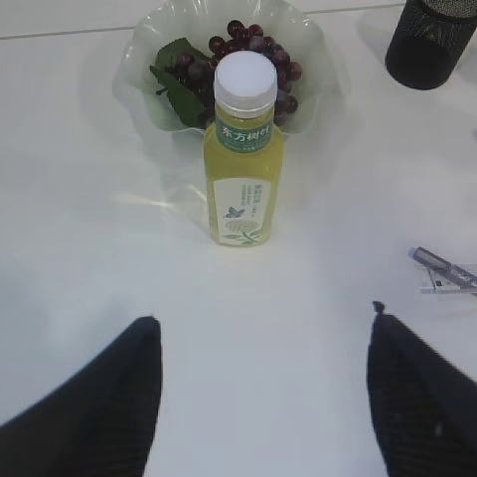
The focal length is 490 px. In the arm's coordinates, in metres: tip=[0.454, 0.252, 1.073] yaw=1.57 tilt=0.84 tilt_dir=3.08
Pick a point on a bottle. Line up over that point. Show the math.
Bottle: pixel (243, 149)
Spot straight below the gripper: (231, 433)
Offset right in the image ~ -0.001 m
Offset up in the image ~ 0.173 m
Image right, in the arm's axes = (cos(yaw), sin(yaw)) = (cos(1.57), sin(1.57)) = (0.001, 1.000)
Image up, in the arm's axes = (-sin(yaw), cos(yaw)) = (-1.000, 0.001)
Move = offset right * image right + offset up * image up = -0.001 * (0.001, 1.000) + 0.173 * (-1.000, 0.001) = (-0.173, -0.001) m
Target = tip + move = (0.454, 0.252) + (-0.173, -0.001) = (0.281, 0.251) m
Distance to move = sqrt((-0.173)**2 + (-0.001)**2) = 0.173 m
Lined up already (within 0.02 m)? 0.173 >= 0.02, so no
